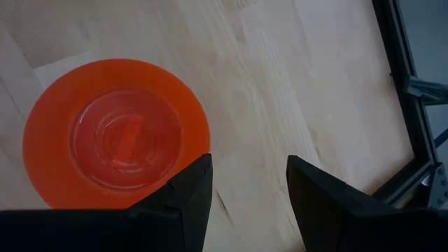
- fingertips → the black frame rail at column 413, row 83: 329mm
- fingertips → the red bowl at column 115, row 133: 135mm
